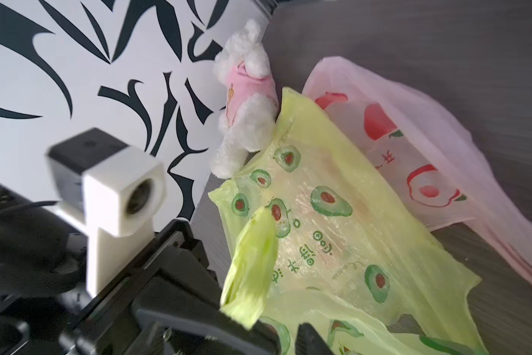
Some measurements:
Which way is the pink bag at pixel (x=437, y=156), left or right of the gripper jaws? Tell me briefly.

Right, judging by the image.

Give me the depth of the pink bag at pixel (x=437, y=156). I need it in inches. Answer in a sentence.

The pink bag at pixel (x=437, y=156) sits about 11.1in away.

